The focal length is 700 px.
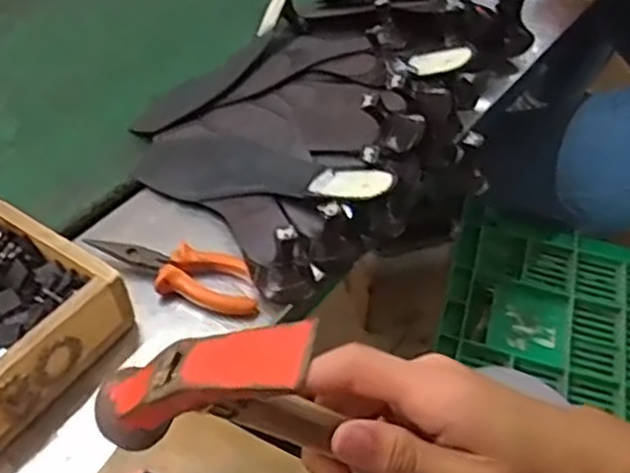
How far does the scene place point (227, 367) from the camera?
0.240 meters

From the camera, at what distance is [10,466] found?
0.485m

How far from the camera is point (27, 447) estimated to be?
500 mm

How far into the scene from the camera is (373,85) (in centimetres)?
67.7

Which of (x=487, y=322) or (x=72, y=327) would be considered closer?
(x=72, y=327)

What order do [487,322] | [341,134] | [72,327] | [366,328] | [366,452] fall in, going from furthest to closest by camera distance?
[366,328] > [487,322] > [341,134] > [72,327] > [366,452]

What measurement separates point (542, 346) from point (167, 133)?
489 millimetres

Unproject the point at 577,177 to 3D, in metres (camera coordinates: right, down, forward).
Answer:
(0.334, -0.075, 0.891)

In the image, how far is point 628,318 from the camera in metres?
0.849

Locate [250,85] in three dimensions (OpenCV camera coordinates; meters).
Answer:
(-0.069, -0.161, 0.741)

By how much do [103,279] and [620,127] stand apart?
645 mm

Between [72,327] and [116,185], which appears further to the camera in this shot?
[116,185]

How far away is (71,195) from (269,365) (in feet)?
1.680

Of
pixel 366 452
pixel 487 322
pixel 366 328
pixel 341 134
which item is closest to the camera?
pixel 366 452

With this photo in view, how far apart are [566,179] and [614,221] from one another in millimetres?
94

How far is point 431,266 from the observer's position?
4.519 ft

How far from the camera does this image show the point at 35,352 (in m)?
0.477

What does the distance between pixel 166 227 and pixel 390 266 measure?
0.801m

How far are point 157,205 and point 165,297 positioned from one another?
11.0 cm

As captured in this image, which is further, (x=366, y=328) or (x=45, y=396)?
(x=366, y=328)

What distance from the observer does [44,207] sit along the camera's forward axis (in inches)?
26.52

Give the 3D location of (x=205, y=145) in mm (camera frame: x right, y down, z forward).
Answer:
(-107, -90, 686)

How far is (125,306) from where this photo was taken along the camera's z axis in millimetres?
539
